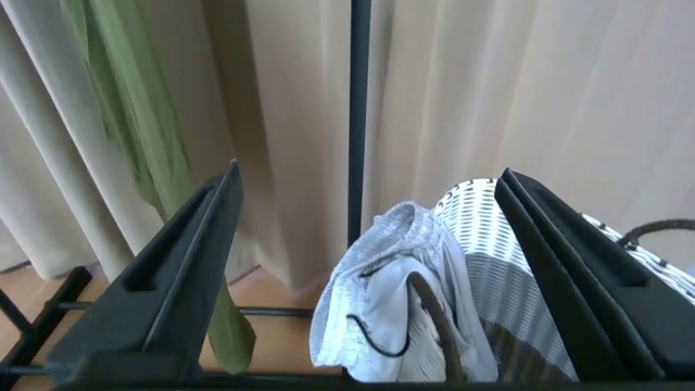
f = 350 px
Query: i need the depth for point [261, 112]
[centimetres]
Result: roughly 61.3 centimetres
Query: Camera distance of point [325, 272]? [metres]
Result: roughly 0.953 metres
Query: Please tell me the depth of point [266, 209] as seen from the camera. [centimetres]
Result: roughly 77.0 centimetres
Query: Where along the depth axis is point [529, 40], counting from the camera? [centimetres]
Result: roughly 57.0 centimetres
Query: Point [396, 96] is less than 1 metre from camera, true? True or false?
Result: true
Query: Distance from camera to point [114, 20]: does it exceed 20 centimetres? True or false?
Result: true
